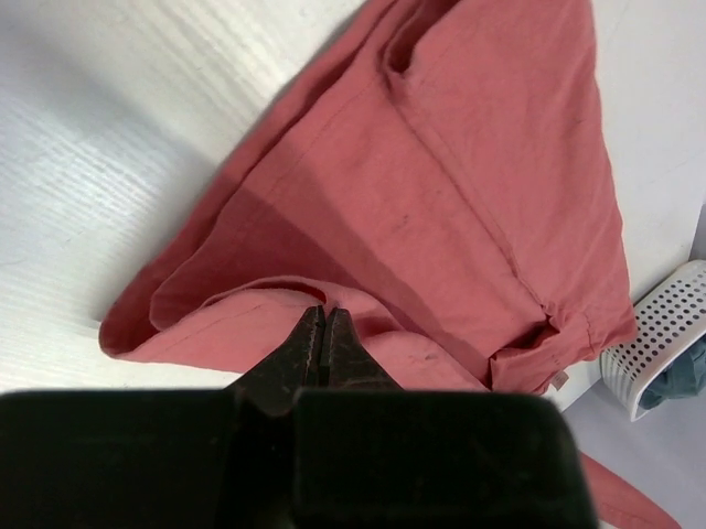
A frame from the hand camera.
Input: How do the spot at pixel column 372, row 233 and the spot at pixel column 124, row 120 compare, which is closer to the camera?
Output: spot at pixel column 124, row 120
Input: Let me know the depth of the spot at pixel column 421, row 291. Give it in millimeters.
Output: 314
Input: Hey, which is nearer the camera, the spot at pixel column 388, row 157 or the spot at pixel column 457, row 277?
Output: spot at pixel column 388, row 157
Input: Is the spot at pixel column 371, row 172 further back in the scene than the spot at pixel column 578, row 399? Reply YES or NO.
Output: NO.
